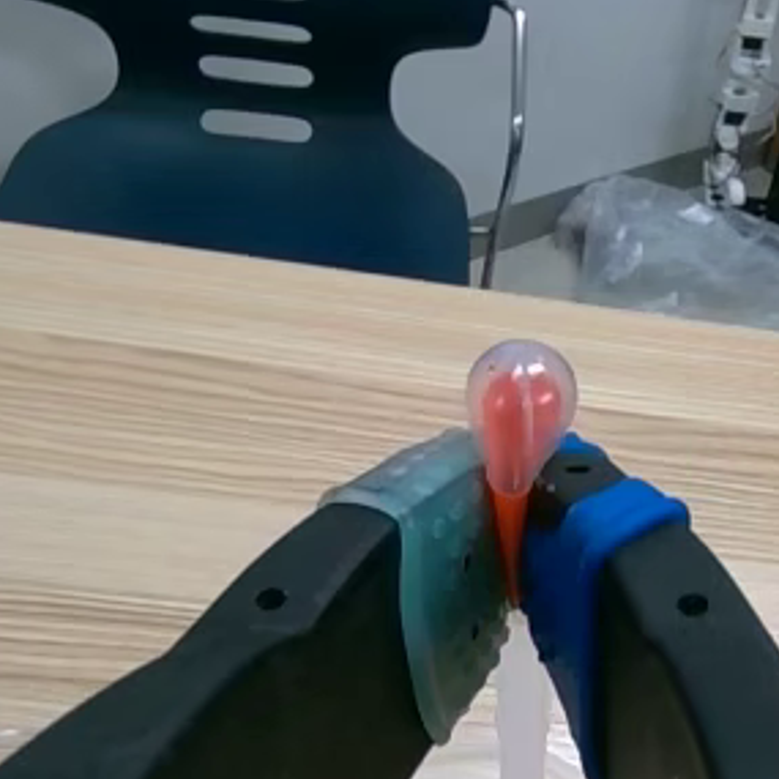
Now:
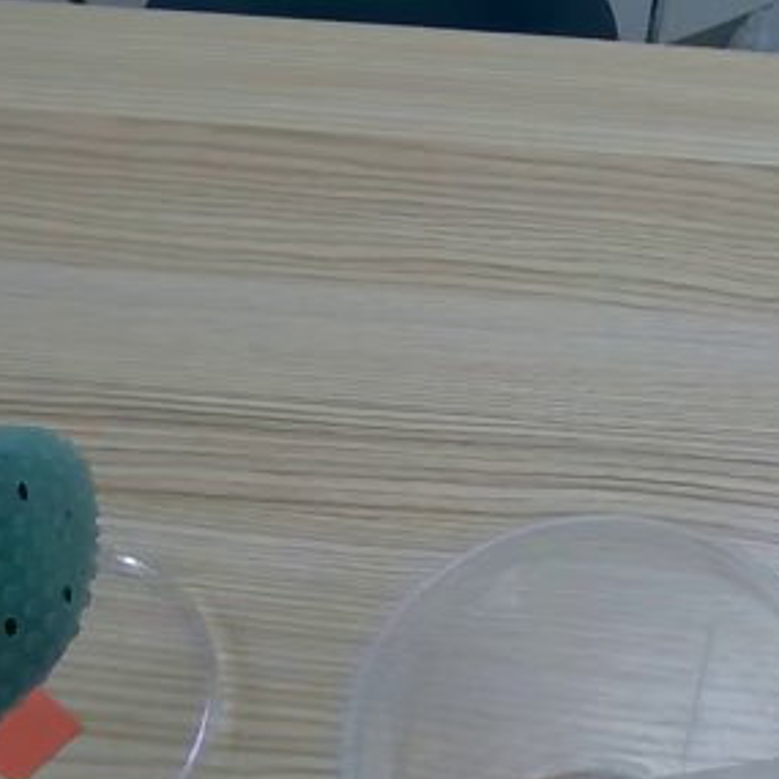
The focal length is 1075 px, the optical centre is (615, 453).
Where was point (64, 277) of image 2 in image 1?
[1, 484]
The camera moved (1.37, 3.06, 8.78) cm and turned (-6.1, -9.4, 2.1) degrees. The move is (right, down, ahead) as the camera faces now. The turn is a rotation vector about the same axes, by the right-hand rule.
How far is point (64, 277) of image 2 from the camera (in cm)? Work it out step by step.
Same point in image 1: (1, 484)
Lens distortion: too large to triangulate
Depth by eye ≈ 33.3 cm
